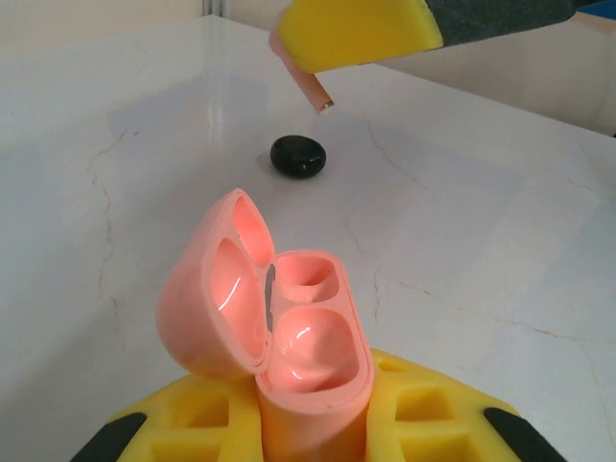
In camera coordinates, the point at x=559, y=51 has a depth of 22 inches.
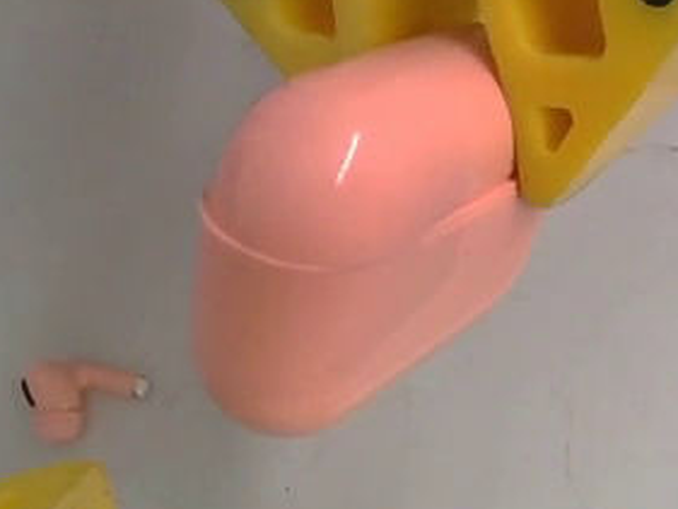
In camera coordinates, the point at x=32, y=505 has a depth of 3 inches.
